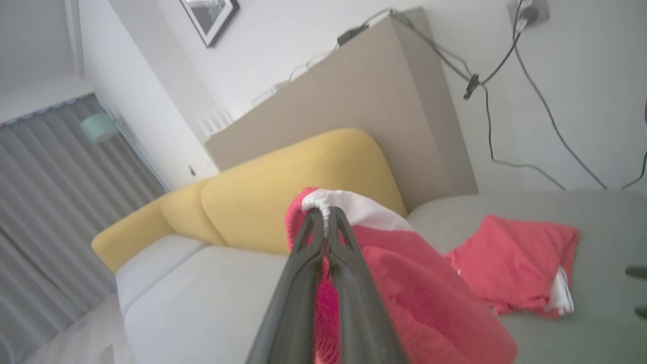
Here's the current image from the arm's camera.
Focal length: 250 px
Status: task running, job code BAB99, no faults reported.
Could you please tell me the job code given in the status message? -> The job code is BAB99.
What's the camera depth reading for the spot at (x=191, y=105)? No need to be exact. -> That's 1.92 m.
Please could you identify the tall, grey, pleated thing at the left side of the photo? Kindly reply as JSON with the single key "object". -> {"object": "curtain"}
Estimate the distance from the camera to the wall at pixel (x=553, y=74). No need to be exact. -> The depth is 0.64 m.
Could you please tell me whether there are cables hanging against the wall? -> Yes, dark cables are hanging against the wall.
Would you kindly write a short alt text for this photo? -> A gripper holds a red and white cloth above a sofa in a room with pale walls and grey curtains.
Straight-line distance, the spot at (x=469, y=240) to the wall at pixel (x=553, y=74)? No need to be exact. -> Approximately 0.52 m.
